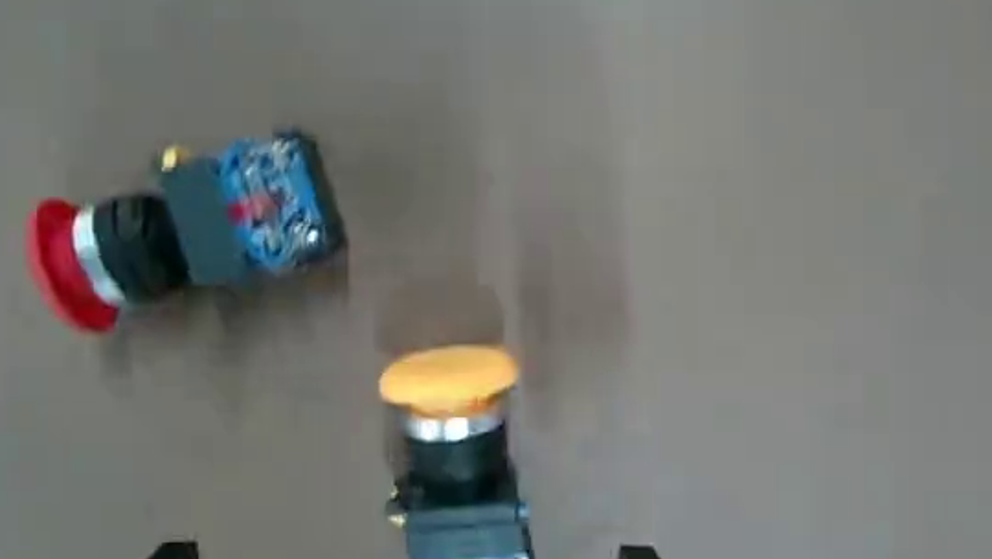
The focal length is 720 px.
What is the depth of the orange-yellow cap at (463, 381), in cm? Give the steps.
Actual size ~ 3.6 cm
Endpoints: (381, 381), (517, 381)
Size in the image = 517 - 381 = 136 px
Depth = focal length * actual size / size in the image = 720 * 3.6 / 136 = 19.1 cm
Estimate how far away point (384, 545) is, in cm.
22.2
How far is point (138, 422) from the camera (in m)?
0.220
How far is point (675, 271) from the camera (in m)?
0.205
